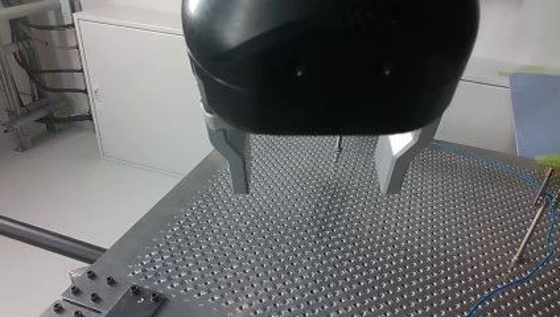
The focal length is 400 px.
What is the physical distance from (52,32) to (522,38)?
6.847 feet

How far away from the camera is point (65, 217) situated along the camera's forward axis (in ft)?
5.540

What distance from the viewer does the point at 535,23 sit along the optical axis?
1360 millimetres

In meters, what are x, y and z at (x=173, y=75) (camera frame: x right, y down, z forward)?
(-0.463, -0.398, 1.679)

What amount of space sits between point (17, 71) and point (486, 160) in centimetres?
219.3

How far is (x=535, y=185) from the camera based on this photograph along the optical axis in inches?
33.12

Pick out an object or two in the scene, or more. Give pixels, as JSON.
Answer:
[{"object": "blue cable", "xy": [522, 280]}]

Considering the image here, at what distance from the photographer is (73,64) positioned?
6.854 feet

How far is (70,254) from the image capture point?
62.2 cm

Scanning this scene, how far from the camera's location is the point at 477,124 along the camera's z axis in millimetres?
1384

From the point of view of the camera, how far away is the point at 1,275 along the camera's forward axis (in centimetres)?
147.0

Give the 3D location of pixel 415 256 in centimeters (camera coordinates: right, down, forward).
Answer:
(20.4, 13.4, 62.8)

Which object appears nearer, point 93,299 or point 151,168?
point 93,299

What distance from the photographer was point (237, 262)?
0.588 m

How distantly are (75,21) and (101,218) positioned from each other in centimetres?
83.6

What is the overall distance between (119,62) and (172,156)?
468 mm

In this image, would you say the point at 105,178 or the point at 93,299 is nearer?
the point at 93,299

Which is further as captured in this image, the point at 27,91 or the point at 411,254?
the point at 27,91
